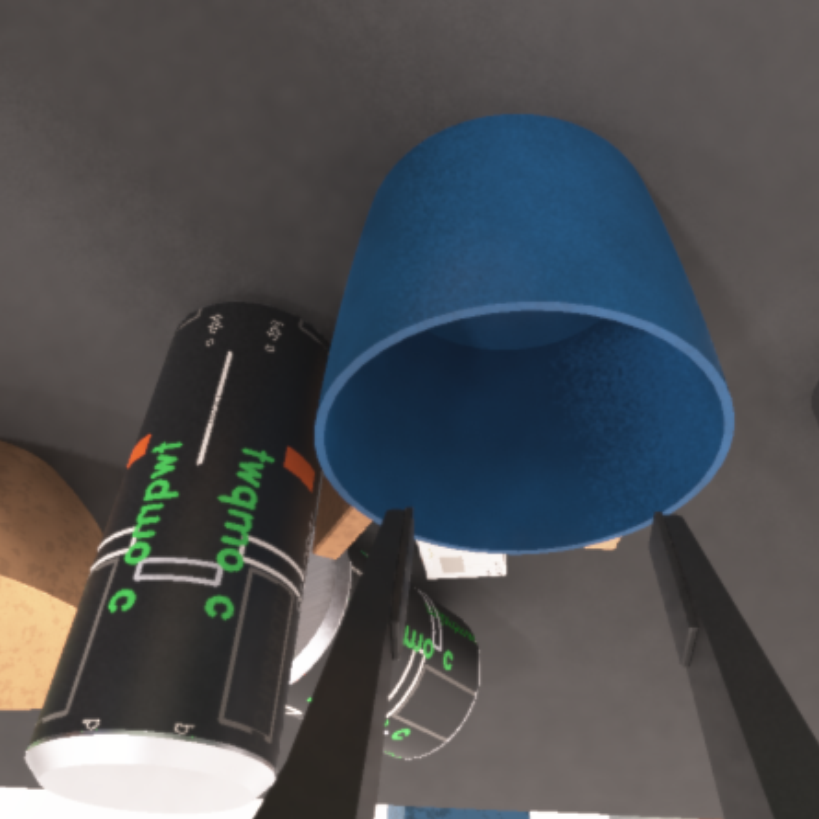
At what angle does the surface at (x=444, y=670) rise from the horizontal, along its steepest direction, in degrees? 72°
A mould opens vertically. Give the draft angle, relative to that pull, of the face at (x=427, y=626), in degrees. 5°
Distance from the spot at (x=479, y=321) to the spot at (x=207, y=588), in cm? 11.3 cm
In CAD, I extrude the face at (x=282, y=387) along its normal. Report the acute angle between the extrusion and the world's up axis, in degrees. 90°
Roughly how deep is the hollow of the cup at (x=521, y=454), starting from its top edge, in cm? 7.1 cm
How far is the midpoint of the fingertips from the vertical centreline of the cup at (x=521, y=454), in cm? 1.5 cm
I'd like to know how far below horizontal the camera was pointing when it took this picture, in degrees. 39°
